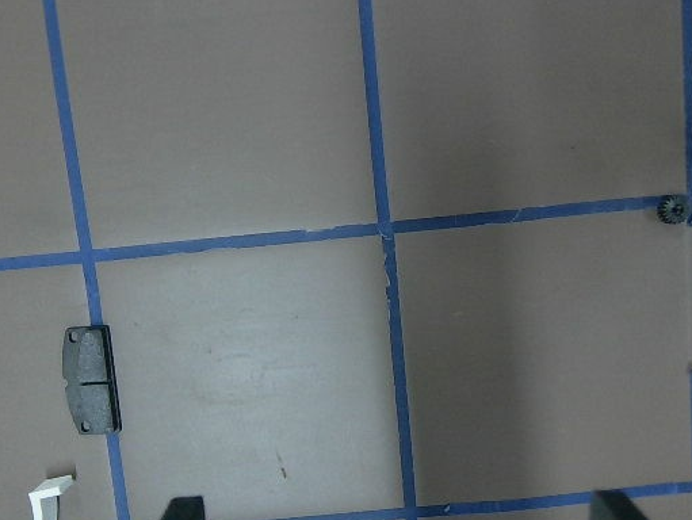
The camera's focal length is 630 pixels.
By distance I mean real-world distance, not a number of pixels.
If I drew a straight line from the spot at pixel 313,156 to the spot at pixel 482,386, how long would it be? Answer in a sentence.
Measured point to point, the spot at pixel 313,156 and the spot at pixel 482,386 are 23.0 cm apart.
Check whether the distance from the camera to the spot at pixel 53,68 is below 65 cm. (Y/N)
Y
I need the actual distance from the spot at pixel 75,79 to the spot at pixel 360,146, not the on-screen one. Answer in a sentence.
The spot at pixel 75,79 and the spot at pixel 360,146 sit about 22.0 cm from each other.
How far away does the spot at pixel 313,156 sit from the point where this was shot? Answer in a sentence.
From the viewpoint of this photo, the spot at pixel 313,156 is 48.9 cm away.
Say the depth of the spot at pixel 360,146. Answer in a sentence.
The camera is separated from the spot at pixel 360,146 by 48.7 cm.
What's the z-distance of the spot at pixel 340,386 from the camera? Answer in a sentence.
Relative to the camera, the spot at pixel 340,386 sits at a depth of 51.6 cm.
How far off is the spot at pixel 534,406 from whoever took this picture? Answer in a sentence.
The distance between the lens and the spot at pixel 534,406 is 51.8 cm.
